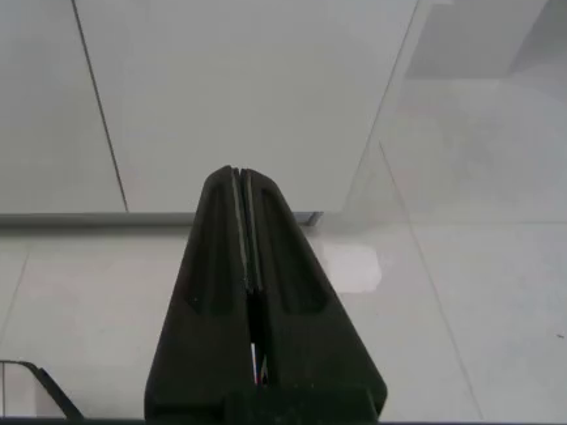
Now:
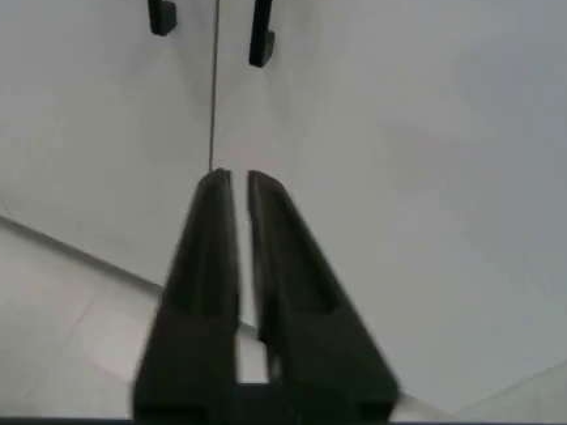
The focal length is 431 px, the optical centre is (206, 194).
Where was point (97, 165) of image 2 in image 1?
out of view
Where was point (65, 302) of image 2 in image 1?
[1, 270]
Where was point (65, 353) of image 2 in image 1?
[19, 308]
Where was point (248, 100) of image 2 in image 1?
out of view
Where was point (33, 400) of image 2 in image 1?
[4, 356]
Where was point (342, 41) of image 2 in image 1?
out of view
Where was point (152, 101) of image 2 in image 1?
out of view
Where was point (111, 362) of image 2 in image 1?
[66, 297]
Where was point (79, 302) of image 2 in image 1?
[14, 265]
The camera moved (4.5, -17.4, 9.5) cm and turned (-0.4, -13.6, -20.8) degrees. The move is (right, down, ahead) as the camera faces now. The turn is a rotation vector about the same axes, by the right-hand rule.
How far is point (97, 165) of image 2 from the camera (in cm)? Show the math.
Same point in image 1: out of view, so can't triangulate
Depth ~ 53.0 cm
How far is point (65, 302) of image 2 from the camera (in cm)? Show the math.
Same point in image 1: (1, 270)
Lens distortion: small
Without the rotation = (1, 270) rotated by (0.4, 13.6, 20.8) degrees = (102, 207)
Disparity in y = 207 - 302 = -95 px
Pixels from centre = 207 - 194 = 13 px
Depth = (focal length * move down - pixels from centre * move ahead) / disparity = (431 * (-17.4) - 13 * 9.5) / (-95) = (-7499.4 - 123.5) / (-95) = -7622.9 / (-95) = 80.2 cm
